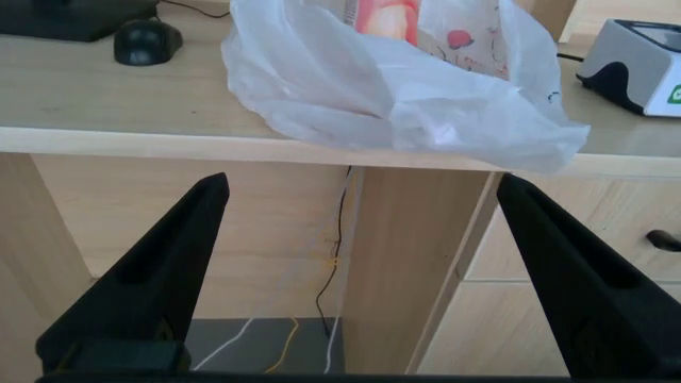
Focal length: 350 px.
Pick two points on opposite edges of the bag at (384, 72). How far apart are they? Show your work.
Actual size ≈ 27.0 cm
Opposite edges: (223, 58), (560, 89)
Size in the image = √((560 - 223)² + (89 - 58)²) = 338 px
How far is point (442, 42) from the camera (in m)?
0.396
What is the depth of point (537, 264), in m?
0.104
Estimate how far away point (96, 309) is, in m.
0.071
